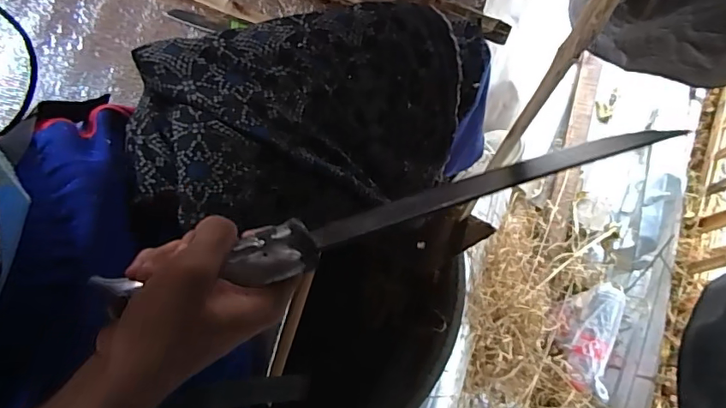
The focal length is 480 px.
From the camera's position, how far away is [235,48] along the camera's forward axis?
0.449 m

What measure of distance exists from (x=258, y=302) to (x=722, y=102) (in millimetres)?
1462

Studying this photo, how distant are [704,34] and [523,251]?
52.6 cm

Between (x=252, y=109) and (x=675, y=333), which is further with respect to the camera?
(x=675, y=333)

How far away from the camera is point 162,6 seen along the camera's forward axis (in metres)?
0.623

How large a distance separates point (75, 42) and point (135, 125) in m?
0.245

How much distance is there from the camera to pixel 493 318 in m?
1.000

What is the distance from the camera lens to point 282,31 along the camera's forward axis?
462 millimetres

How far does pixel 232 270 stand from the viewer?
0.915ft

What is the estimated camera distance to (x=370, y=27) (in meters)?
0.471

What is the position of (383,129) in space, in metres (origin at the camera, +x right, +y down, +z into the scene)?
(0.020, -0.075, 0.483)

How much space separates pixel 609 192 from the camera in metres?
1.150

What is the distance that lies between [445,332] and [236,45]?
0.493 m

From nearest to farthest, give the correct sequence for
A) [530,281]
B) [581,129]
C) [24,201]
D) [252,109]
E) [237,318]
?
[237,318] → [24,201] → [252,109] → [530,281] → [581,129]

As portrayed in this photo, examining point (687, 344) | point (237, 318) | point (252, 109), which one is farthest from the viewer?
point (687, 344)

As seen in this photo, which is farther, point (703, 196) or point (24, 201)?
point (703, 196)

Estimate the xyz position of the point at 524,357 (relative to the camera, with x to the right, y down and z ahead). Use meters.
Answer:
(0.333, 0.316, 0.999)

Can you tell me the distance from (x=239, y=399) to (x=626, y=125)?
1.154m

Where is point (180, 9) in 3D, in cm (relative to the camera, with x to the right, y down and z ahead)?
(-23.6, -25.1, 62.3)

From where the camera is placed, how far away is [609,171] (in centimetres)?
116.4

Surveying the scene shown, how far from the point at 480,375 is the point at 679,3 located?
747mm

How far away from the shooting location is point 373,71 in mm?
473

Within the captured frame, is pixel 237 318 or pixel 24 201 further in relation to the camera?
pixel 24 201
